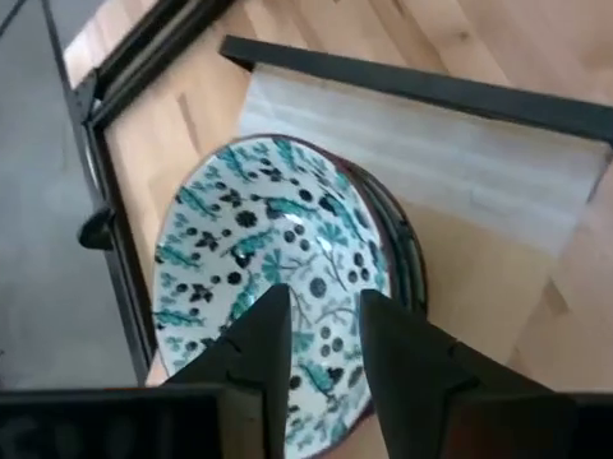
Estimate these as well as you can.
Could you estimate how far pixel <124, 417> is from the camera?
0.035 meters.
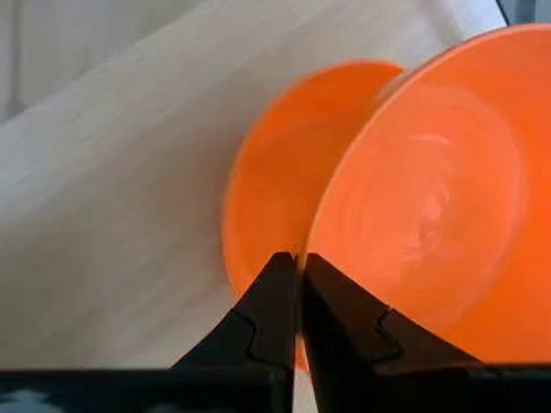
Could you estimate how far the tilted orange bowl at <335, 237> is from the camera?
0.145 meters.
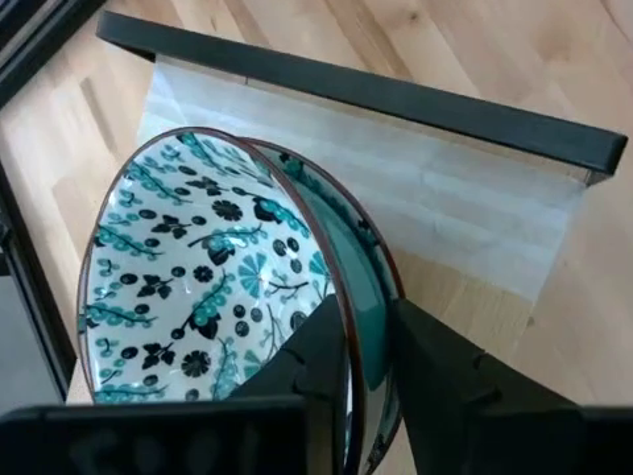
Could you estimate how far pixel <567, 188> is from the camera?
0.144 meters.
